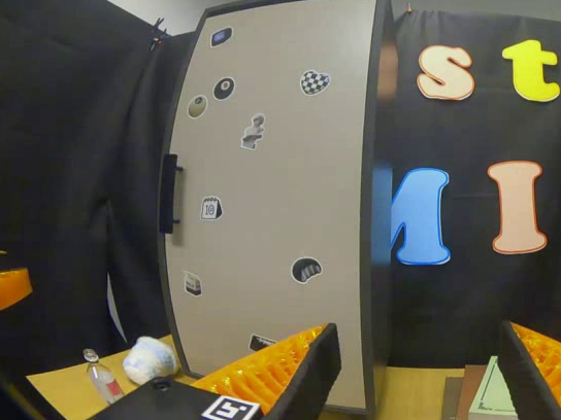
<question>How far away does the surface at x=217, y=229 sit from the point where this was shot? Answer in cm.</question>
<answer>approximately 54.9 cm</answer>
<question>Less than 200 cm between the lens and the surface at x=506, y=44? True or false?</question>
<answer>true</answer>
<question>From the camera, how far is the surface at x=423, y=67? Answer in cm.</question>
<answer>approximately 92.5 cm</answer>
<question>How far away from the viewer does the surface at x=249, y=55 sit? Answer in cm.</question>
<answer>approximately 54.6 cm</answer>
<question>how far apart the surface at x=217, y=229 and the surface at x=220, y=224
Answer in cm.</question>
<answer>approximately 1.0 cm</answer>
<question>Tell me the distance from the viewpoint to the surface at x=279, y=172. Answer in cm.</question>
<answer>approximately 50.2 cm</answer>
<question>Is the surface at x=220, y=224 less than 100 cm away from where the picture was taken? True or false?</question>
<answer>true</answer>
